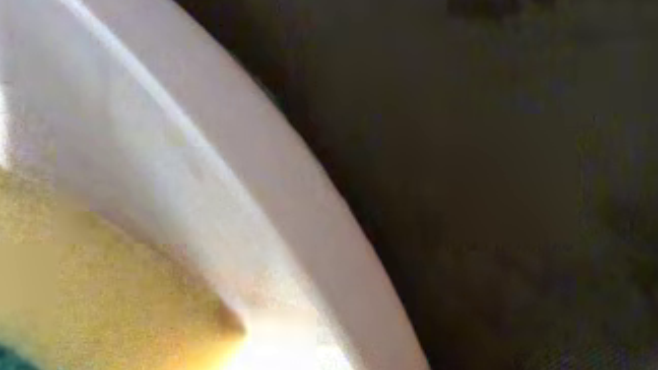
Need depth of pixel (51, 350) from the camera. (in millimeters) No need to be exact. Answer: 122 mm.
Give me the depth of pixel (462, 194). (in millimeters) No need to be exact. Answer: 78 mm.
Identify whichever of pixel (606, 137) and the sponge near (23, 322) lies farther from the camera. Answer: The sponge near (23, 322).
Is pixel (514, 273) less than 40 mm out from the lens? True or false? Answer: False.
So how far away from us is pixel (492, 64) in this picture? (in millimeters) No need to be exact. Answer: 69 mm.
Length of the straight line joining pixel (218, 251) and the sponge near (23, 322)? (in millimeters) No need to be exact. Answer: 38 mm.
